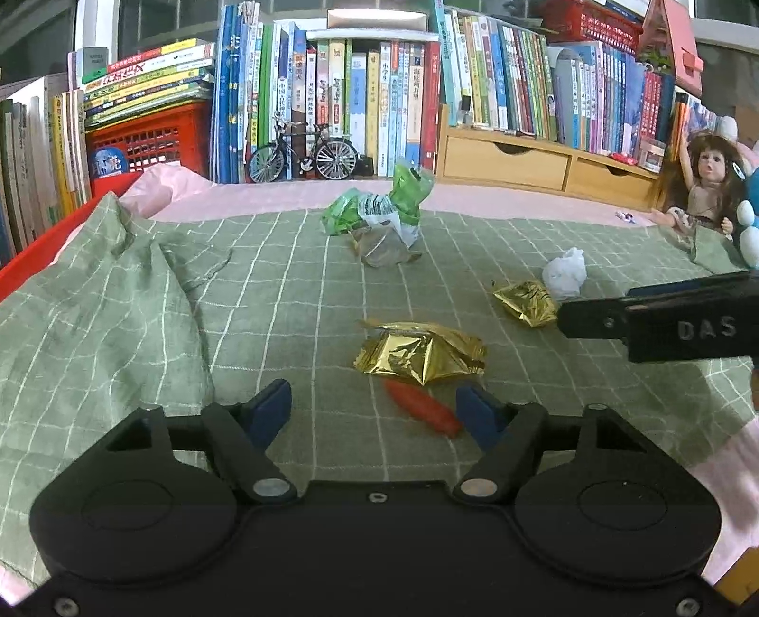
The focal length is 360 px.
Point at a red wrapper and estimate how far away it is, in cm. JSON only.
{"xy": [421, 412], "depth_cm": 16.5}
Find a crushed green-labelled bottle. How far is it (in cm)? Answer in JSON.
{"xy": [379, 220], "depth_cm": 29.9}
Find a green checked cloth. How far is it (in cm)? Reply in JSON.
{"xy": [294, 294], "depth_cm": 24.7}
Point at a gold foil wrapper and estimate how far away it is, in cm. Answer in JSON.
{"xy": [420, 354], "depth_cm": 18.3}
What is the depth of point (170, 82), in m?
0.39
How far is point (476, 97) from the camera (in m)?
0.52
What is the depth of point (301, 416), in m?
0.16
